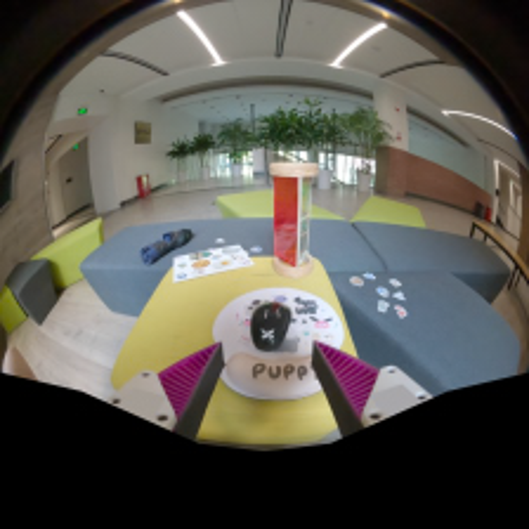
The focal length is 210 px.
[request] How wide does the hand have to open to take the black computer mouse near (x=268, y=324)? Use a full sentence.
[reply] The black computer mouse near (x=268, y=324) measures 0.05 m across.
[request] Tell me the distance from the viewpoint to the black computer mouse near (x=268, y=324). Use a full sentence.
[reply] Measured from the camera, the black computer mouse near (x=268, y=324) is 0.30 m away.
